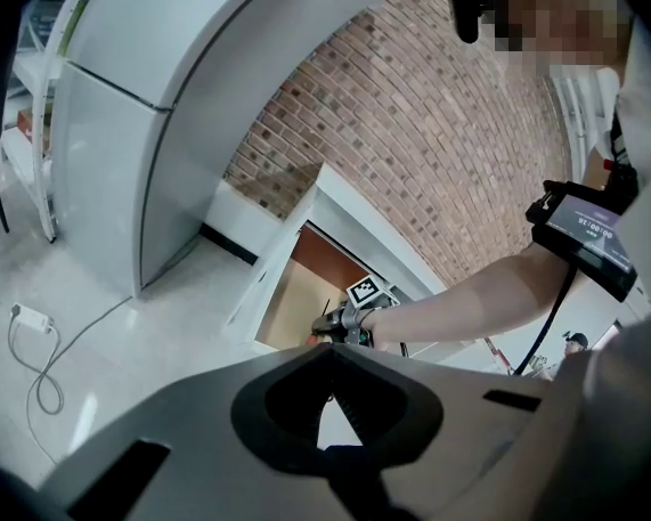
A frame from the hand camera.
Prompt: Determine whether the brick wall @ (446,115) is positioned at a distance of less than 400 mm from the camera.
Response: no

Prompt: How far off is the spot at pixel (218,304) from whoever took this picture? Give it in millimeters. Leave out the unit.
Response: 727

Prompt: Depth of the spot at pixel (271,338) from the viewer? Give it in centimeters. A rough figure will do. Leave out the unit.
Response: 35

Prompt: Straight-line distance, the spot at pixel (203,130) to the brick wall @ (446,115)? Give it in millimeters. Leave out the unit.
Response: 1055

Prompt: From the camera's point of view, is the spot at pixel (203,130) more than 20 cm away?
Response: yes

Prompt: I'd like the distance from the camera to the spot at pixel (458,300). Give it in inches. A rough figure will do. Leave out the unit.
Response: 8

